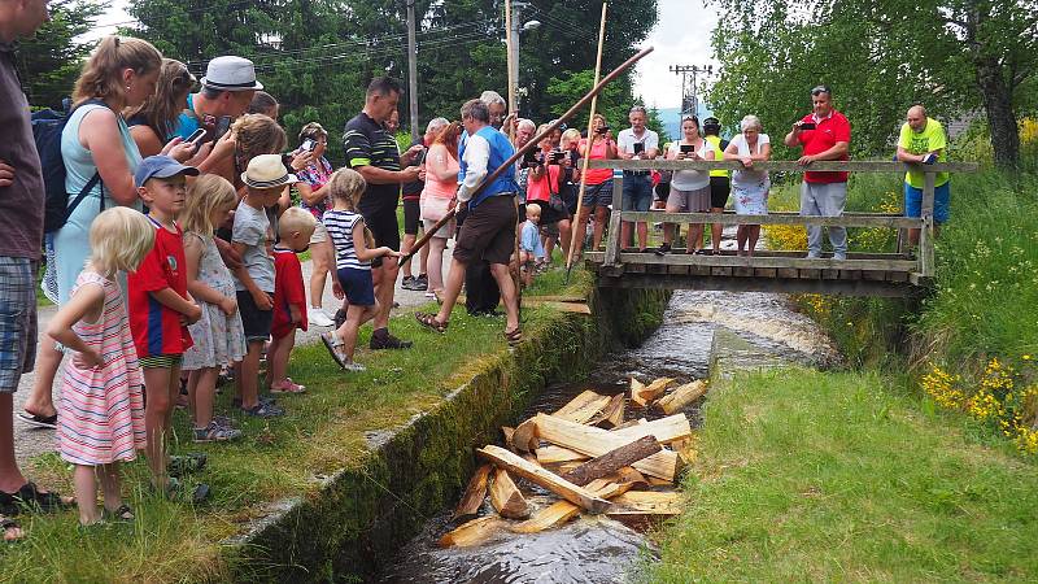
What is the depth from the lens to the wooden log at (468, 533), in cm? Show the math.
Edge pixels: (441, 546), (505, 520)
Physical size parallel to the image plane ≈ 39.1 cm
Apparent size = √((505 − 441)² + (546 − 520)²) = 69 px
Focal length ≈ 930 px
Distance = focal length × physical size / apparent size = 930 × 39.1 / 69 = 527.0 cm
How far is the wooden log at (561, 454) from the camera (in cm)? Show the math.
Edge pixels: (538, 460), (588, 457)
Physical size parallel to the image plane ≈ 35.3 cm
Apparent size = √((588 − 538)² + (460 − 457)²) = 50 px
Distance = focal length × physical size / apparent size = 930 × 35.3 / 50 = 656.6 cm
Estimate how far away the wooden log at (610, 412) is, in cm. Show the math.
Edge pixels: (624, 393), (596, 426)
Physical size parallel to the image plane ≈ 35.3 cm
Apparent size = √((624 − 596)² + (426 − 393)²) = 43 px
Distance = focal length × physical size / apparent size = 930 × 35.3 / 43 = 763.5 cm
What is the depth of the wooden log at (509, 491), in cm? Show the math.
Edge pixels: (493, 470), (524, 519)
Physical size parallel to the image plane ≈ 34.9 cm
Apparent size = √((524 − 493)² + (519 − 470)²) = 58 px
Distance = focal length × physical size / apparent size = 930 × 34.9 / 58 = 559.6 cm
